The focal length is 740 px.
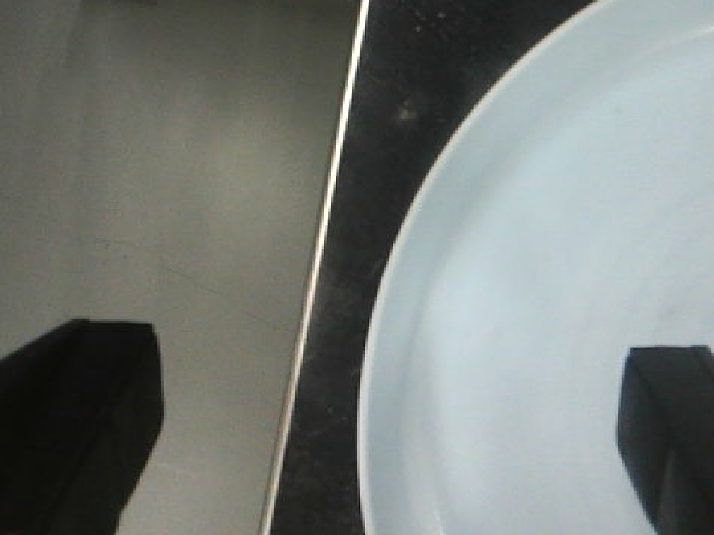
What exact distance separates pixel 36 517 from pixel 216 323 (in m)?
0.948

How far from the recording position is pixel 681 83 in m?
0.154

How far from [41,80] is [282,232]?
15.78 inches

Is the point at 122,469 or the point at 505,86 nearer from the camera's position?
the point at 122,469

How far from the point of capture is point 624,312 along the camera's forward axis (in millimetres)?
157

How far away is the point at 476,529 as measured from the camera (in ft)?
0.514

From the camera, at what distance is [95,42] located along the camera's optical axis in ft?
3.398

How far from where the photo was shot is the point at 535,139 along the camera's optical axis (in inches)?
5.93

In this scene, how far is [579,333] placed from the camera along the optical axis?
15.8 cm

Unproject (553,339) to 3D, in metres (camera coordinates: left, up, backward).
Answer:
(-0.042, -0.015, -0.158)

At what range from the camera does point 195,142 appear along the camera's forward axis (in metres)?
1.023

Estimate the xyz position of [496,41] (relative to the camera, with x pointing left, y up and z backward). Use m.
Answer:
(-0.030, 0.049, -0.159)

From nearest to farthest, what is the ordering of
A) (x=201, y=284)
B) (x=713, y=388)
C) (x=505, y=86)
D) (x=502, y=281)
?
1. (x=713, y=388)
2. (x=505, y=86)
3. (x=502, y=281)
4. (x=201, y=284)

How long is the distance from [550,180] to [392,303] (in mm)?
45

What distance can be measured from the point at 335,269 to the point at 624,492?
7.6 centimetres

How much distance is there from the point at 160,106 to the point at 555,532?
0.965m

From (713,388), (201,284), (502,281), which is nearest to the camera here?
(713,388)

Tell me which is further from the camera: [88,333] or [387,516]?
[387,516]

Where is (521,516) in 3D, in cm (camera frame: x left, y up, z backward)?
(-3.4, -5.1, -15.8)

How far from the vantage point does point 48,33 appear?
1.042m

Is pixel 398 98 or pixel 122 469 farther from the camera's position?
pixel 398 98

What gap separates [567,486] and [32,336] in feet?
3.310

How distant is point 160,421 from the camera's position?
0.395ft
